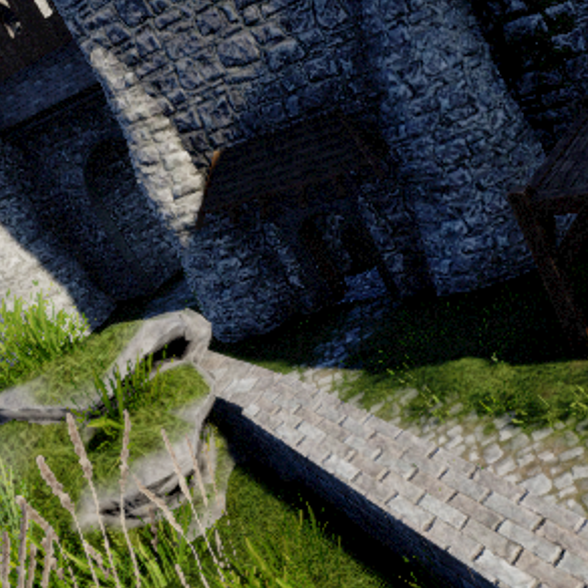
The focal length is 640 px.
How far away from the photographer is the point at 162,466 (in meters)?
5.84

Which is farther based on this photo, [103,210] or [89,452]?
[103,210]

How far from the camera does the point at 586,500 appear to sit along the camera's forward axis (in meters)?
8.93

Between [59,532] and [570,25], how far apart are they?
42.0 feet

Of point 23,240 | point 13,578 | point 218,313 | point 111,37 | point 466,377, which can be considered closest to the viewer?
point 13,578

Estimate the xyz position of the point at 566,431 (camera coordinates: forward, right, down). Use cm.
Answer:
(1019, 430, 210)

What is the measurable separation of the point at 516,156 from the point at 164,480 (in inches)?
413

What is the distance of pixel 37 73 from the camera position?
23736mm

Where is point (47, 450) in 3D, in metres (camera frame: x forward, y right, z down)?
(6.24, -1.99, 1.20)

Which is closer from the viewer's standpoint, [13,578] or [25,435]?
[13,578]

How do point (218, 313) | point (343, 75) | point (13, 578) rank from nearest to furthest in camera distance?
1. point (13, 578)
2. point (343, 75)
3. point (218, 313)

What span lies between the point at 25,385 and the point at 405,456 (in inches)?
144

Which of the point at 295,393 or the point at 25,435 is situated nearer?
the point at 295,393

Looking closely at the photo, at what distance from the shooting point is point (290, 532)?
5183 mm

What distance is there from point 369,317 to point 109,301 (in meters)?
15.5

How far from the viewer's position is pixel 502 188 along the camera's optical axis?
13.4 metres

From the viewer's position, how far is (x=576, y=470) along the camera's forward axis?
945 cm

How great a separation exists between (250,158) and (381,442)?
13.0m

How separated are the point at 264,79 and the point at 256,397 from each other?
11.3 metres

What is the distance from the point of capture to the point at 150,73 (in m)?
17.3

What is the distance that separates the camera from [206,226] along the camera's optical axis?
1902cm

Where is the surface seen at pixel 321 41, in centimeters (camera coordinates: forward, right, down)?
(1410, 61, -583)

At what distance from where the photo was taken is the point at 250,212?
60.6 ft
